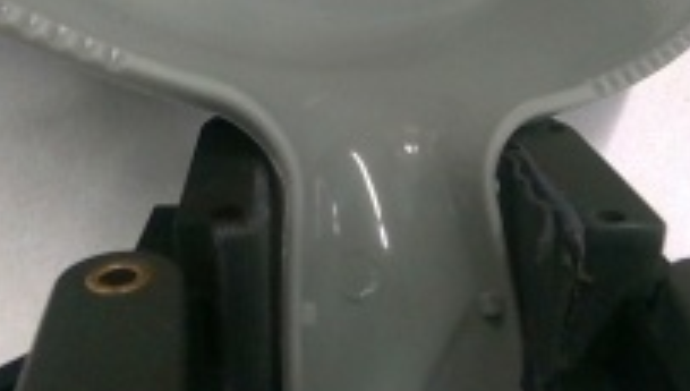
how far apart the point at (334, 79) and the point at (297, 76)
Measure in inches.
0.2 in
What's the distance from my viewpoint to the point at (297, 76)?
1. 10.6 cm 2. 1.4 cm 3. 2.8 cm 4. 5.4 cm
1
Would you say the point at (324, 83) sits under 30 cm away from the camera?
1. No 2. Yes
2
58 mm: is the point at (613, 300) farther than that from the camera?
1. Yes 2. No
1
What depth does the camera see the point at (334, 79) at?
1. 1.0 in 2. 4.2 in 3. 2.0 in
2
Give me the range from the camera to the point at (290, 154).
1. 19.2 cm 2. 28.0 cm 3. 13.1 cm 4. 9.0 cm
4
